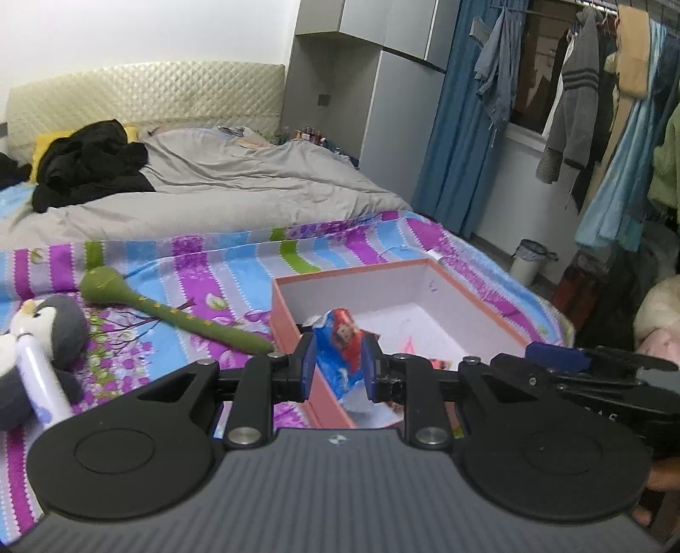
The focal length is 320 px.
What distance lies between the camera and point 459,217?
2395 mm

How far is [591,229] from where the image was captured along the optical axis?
102.0 centimetres

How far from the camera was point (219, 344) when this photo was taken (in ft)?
1.683

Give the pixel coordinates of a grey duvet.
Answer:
(221, 183)

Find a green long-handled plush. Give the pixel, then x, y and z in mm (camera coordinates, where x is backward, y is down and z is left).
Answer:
(170, 313), at (-521, 84, 307)

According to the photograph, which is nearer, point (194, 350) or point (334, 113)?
point (194, 350)

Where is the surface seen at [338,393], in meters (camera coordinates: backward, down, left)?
(-0.401, 0.168, 0.000)

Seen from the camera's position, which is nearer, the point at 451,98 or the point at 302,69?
the point at 302,69

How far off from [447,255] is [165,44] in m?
1.921

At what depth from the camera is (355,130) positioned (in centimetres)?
204.9

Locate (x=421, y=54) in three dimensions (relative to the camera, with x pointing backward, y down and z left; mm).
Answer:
(-1825, -1502, -587)

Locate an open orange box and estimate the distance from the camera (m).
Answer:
(290,322), 0.432 m

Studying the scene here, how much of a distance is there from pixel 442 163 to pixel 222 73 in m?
1.806

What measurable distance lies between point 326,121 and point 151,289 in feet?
6.718

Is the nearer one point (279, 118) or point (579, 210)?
point (579, 210)

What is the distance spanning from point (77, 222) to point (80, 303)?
0.731 feet

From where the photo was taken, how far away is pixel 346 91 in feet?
6.605

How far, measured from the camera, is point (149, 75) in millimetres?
1341

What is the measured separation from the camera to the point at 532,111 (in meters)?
2.054

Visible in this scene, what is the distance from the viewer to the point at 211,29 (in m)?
1.443
